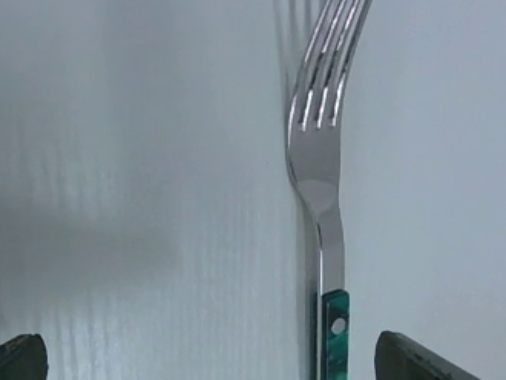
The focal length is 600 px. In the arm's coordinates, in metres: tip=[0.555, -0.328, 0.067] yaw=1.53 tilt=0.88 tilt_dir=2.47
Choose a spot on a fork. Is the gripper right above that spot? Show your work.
Fork: at (310, 140)
Spot straight below the gripper: (139, 317)
Offset right in the image ≈ 0.064 m
Offset up in the image ≈ 0.052 m
Image right, in the arm's axes = (cos(yaw), sin(yaw)) = (cos(1.53), sin(1.53)) = (0.041, 0.999)
Image up, in the arm's axes = (-sin(yaw), cos(yaw)) = (-0.999, 0.041)
Move = offset right × image right + offset up × image up = 0.064 × (0.041, 0.999) + 0.052 × (-0.999, 0.041) = (-0.049, 0.066) m
Goal = tip + move = (0.555, -0.328) + (-0.049, 0.066) = (0.506, -0.262) m
Length of the move = √((-0.049)² + 0.066²) = 0.082 m
Lined up (within 0.02 m)? 0.082 ≥ 0.02, so no
